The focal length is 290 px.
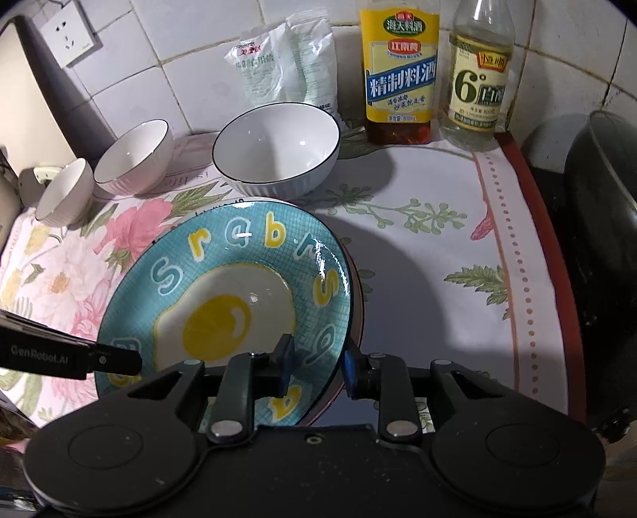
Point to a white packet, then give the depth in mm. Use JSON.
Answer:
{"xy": [285, 60], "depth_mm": 249}

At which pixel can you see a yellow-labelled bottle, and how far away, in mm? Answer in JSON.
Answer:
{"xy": [400, 72], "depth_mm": 224}

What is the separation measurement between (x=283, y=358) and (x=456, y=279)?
6.91 inches

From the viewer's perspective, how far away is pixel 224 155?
0.255 metres

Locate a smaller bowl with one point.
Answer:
(64,191)

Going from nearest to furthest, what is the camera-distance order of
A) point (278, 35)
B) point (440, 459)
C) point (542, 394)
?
point (440, 459) < point (542, 394) < point (278, 35)

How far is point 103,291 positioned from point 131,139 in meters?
0.216

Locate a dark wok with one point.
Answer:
(601, 223)

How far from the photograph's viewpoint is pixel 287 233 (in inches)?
7.81

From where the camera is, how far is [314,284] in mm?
185

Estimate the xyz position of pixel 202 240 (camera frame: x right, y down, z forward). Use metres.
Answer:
(-0.086, -0.027, 0.216)

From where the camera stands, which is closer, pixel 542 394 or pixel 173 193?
pixel 542 394

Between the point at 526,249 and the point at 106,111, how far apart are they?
58.8 cm

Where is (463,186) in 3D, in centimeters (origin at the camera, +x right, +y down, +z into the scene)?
(15.3, -9.0, 26.5)

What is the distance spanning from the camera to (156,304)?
0.207m

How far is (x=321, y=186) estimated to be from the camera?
28.7 cm

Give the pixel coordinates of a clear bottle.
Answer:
(480, 76)

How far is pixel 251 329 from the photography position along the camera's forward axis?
19.6cm

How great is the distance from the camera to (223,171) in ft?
0.795

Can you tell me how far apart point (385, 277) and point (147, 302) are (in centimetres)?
19.0

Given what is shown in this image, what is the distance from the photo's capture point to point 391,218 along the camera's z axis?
259 millimetres

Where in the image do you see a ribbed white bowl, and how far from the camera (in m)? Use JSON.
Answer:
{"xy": [277, 150], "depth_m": 0.290}

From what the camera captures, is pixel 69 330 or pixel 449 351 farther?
pixel 69 330
